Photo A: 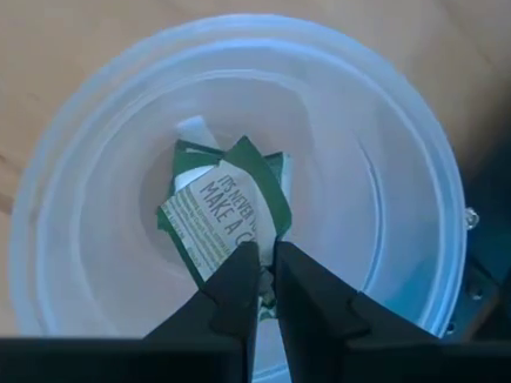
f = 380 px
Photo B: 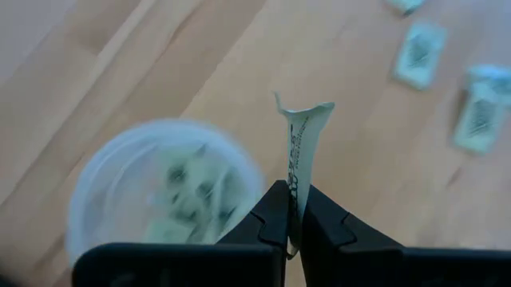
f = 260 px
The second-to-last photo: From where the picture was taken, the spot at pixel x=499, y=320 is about 18.8cm away.
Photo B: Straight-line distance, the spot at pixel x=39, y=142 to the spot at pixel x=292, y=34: 24.4cm.
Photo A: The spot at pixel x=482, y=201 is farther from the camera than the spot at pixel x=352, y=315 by 11.7cm.
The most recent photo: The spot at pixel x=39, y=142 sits 22.0cm from the camera.
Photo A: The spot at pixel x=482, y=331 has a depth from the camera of 19.1cm.
